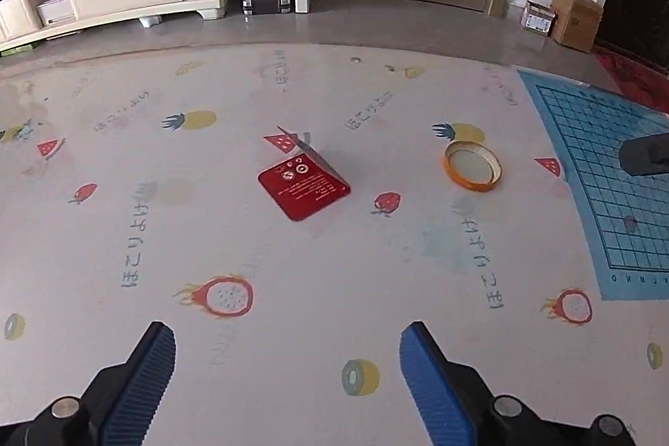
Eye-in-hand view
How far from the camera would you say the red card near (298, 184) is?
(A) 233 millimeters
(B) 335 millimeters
B
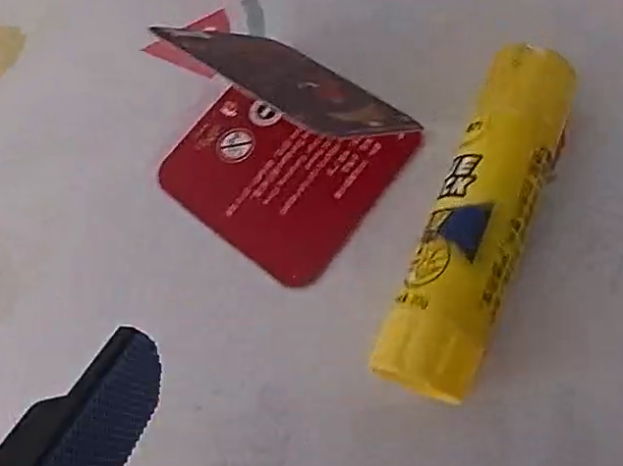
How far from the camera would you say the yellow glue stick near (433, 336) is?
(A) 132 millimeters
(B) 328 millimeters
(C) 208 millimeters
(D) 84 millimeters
A
